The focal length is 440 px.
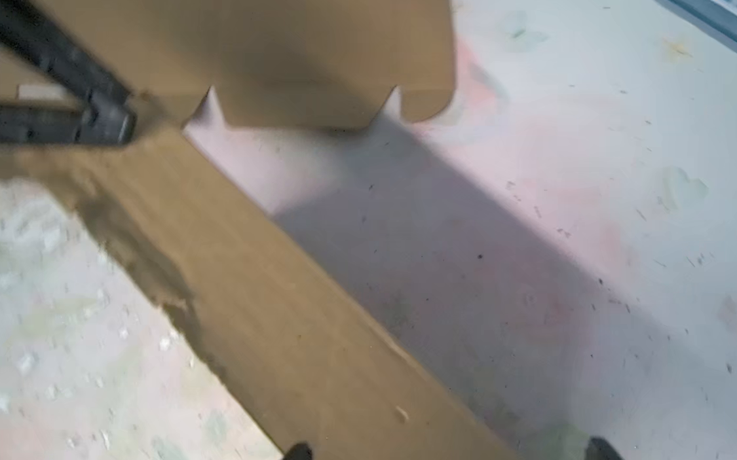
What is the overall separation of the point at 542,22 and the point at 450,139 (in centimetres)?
15.1

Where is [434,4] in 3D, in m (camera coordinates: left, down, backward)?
(-0.065, -0.200, -0.409)

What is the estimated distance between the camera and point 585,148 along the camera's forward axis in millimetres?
354

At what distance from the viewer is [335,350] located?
0.156m

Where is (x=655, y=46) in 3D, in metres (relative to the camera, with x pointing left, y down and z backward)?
(-0.272, -0.163, -0.376)

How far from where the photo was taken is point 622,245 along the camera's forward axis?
0.327m

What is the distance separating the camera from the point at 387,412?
147 mm

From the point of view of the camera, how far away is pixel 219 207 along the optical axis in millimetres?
182

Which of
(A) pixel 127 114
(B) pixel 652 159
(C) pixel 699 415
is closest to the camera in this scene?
(A) pixel 127 114

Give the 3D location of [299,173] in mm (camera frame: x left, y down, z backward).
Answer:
(53, -43, -374)

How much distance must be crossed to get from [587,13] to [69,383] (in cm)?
50.9

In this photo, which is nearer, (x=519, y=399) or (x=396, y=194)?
(x=519, y=399)

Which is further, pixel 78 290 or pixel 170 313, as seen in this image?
pixel 78 290

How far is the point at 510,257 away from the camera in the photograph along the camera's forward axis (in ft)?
1.099

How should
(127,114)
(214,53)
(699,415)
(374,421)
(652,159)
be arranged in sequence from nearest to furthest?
(374,421) → (127,114) → (699,415) → (652,159) → (214,53)

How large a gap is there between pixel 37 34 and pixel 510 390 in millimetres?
306

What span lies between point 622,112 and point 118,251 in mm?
379

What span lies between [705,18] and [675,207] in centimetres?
21.8

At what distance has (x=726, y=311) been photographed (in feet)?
0.995

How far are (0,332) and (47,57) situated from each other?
265 millimetres

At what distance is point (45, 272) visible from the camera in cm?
37.4

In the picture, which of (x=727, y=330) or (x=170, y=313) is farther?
(x=727, y=330)

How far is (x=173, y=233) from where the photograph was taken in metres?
0.174
